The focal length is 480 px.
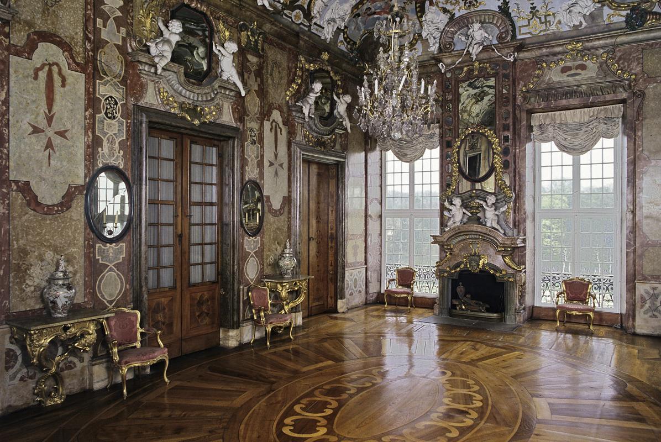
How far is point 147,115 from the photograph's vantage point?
571 cm

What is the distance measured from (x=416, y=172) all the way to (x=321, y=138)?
2413 millimetres

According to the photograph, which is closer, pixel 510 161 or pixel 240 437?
pixel 240 437

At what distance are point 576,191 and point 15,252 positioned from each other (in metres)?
8.52

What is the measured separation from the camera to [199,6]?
6312 millimetres

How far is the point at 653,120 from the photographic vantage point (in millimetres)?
7723

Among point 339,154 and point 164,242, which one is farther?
point 339,154

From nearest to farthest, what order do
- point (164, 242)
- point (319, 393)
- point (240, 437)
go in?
point (240, 437) < point (319, 393) < point (164, 242)

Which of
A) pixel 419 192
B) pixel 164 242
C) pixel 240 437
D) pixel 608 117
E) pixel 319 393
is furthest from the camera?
pixel 419 192

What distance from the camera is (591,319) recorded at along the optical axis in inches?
304

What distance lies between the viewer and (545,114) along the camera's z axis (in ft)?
28.2

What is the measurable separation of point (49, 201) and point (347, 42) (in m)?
6.50

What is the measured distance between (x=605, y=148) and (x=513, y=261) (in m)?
2.54

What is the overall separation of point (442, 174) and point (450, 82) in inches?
71.1

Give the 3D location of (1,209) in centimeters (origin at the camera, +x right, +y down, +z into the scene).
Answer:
(-305, -11, 443)

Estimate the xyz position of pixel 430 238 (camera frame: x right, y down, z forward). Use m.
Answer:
(2.07, 0.37, 9.88)

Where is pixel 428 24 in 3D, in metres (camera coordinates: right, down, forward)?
(1.90, -3.81, 9.25)

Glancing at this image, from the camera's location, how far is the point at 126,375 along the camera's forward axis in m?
5.20

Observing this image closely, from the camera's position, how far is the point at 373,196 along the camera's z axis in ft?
33.7

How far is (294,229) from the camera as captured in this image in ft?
26.5

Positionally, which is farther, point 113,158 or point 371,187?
point 371,187

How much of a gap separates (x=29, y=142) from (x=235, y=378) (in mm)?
3261

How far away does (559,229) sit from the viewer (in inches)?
345
